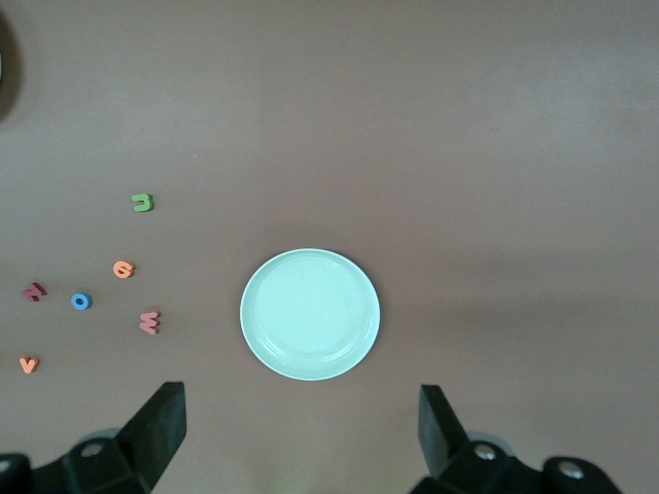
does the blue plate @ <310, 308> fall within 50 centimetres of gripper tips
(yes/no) Yes
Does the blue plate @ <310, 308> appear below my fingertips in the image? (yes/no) No
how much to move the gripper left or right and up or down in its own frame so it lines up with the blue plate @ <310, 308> Left: 1.7 centimetres / down: 7.5 centimetres
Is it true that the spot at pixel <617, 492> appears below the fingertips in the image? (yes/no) Yes
